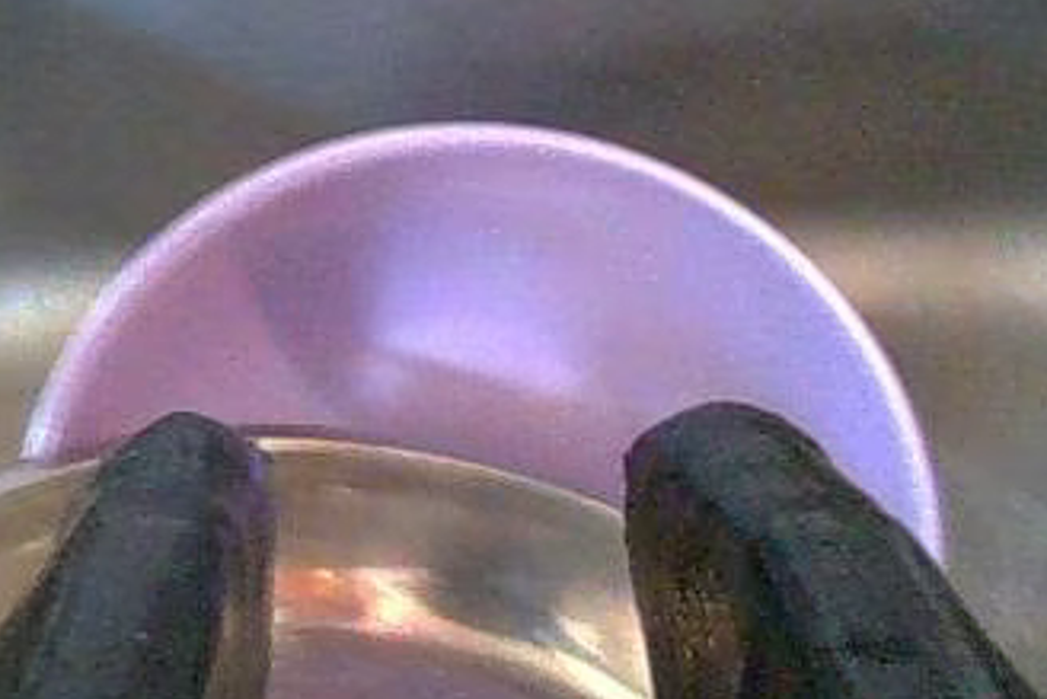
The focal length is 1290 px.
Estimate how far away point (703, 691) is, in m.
0.085
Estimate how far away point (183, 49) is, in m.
0.283
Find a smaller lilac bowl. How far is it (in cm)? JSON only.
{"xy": [502, 298], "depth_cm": 22.9}
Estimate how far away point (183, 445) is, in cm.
8.9
